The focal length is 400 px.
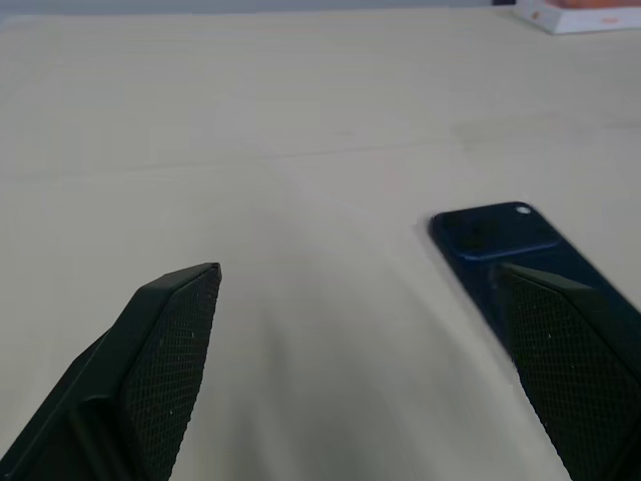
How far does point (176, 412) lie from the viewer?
0.073 metres

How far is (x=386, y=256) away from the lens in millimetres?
219

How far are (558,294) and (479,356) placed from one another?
0.109 metres

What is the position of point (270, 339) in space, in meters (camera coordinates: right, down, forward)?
(-0.021, 0.042, 0.171)

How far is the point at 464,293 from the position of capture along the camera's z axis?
0.666 ft

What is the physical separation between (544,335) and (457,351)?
4.02 inches

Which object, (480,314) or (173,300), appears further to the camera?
(480,314)

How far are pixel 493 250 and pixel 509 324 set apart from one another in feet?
0.429

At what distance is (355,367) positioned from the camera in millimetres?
167

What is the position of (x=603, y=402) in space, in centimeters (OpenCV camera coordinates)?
(4.6, 2.6, 6.3)

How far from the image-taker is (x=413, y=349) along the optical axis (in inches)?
6.94

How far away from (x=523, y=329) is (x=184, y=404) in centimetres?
7.4

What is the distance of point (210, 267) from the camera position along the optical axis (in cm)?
9.7

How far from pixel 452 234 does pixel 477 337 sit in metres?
0.063

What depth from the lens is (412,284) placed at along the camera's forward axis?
205mm

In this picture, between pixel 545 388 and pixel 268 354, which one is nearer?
pixel 545 388

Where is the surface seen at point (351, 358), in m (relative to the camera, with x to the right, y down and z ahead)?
(0.013, 0.050, 0.170)

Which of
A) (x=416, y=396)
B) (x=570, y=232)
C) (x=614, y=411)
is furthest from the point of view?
(x=570, y=232)

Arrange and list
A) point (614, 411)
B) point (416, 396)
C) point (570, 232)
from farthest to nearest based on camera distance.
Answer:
point (570, 232) > point (416, 396) > point (614, 411)

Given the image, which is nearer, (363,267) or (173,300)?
(173,300)

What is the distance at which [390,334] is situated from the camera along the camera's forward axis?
18.2cm

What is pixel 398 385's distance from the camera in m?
0.161

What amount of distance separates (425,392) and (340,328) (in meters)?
0.046
